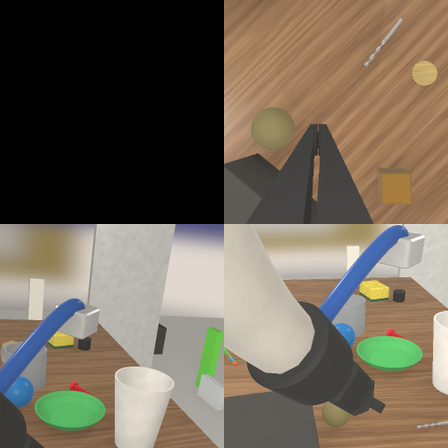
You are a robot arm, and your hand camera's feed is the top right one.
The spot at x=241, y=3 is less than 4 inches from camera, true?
no
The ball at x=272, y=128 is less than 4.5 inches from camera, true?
no
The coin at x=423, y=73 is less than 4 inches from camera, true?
no
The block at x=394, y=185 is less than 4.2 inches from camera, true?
no
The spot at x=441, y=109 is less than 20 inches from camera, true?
yes
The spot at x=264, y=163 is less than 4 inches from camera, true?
no
